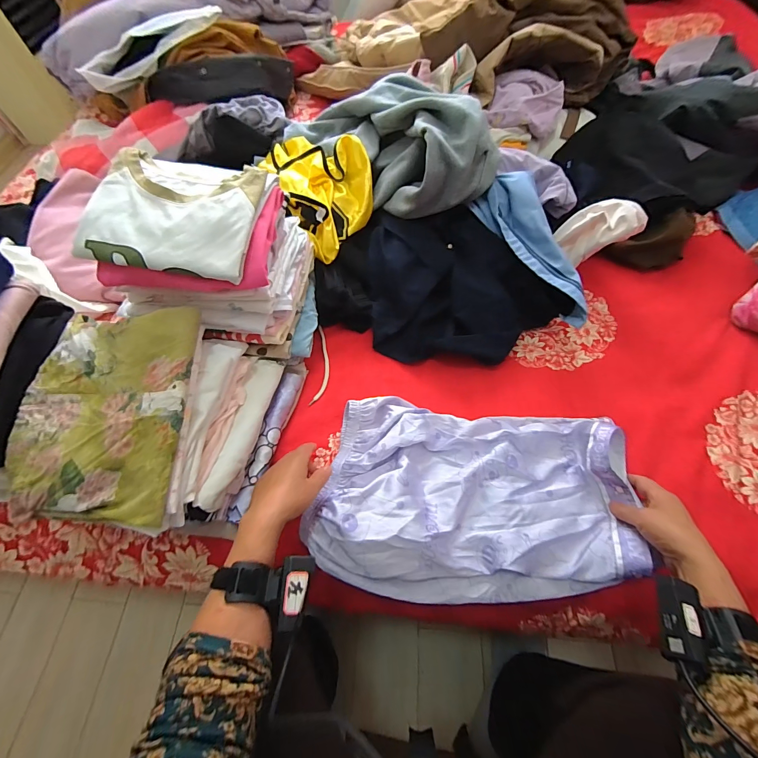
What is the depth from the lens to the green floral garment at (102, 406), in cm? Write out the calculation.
Opposite edges: (152, 312), (152, 531)
True span across the view ≈ 27.1 cm
Apparent span = 531 − 312 = 219 px
Focal length ≈ 350 px
Depth = focal length × true span ÷ apparent span = 350 × 27.1 ÷ 219 = 43.3 cm
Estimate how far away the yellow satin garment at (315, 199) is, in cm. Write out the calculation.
Opposite edges: (273, 146), (338, 252)
True span across the view ≈ 24.8 cm
Apparent span = √((338 − 273)² + (252 − 146)²) = 124 px
Depth = focal length × true span ÷ apparent span = 350 × 24.8 ÷ 124 = 70.0 cm
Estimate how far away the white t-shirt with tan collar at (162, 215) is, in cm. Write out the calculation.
Opposite edges: (87, 202), (255, 228)
True span across the view ≈ 22.3 cm
Apparent span = √((255 − 87)² + (228 − 202)²) = 170 px
Depth = focal length × true span ÷ apparent span = 350 × 22.3 ÷ 170 = 45.9 cm
